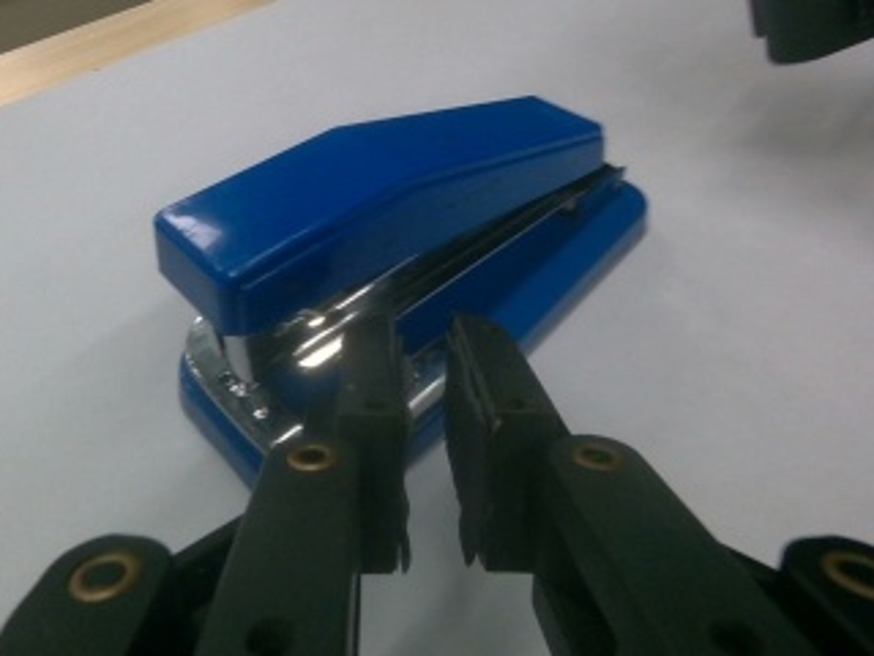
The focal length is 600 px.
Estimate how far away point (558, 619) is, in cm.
6.9
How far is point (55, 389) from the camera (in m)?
0.15
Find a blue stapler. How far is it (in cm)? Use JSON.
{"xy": [424, 217], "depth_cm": 11.1}
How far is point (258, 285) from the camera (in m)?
0.09
